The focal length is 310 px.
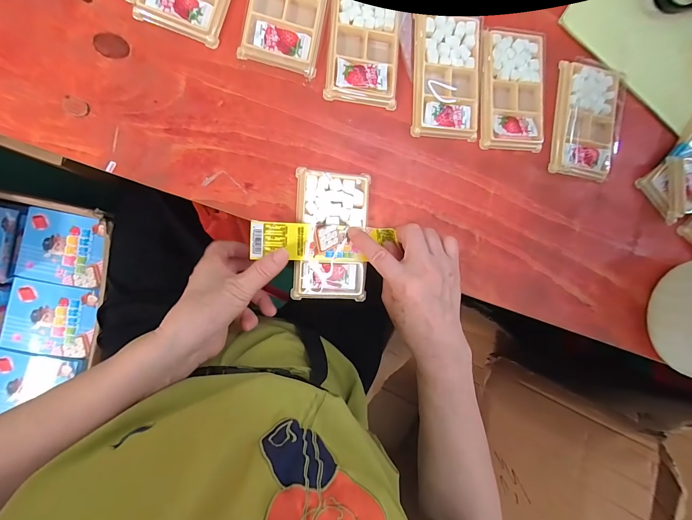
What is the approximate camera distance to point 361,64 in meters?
0.329

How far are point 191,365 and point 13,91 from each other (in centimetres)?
30.3

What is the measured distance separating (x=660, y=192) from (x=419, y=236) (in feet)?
1.146

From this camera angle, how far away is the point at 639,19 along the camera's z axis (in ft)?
1.384

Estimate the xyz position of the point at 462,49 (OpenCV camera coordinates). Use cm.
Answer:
(13.3, -23.9, 35.3)

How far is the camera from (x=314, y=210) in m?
0.326

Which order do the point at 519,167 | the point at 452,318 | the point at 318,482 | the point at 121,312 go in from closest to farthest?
1. the point at 318,482
2. the point at 452,318
3. the point at 519,167
4. the point at 121,312

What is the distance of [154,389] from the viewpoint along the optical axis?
0.255 meters

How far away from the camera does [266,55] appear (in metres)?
0.321

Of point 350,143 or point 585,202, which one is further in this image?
point 585,202

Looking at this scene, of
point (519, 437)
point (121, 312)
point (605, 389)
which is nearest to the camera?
point (121, 312)

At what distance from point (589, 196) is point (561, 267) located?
0.101m

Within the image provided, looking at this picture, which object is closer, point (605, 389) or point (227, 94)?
point (227, 94)

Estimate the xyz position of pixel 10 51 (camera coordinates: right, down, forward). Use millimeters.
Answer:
(-311, -193, 288)

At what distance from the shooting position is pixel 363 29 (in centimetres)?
33.4

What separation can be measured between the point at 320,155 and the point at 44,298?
2.252 ft

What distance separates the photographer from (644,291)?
16.20 inches

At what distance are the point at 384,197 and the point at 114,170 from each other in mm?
274

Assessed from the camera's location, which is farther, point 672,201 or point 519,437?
point 519,437

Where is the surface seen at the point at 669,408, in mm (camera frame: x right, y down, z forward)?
(775, 355, 744)

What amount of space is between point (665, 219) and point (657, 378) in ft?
1.944

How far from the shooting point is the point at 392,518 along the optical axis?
232 millimetres

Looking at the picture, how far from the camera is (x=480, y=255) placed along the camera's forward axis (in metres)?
0.371
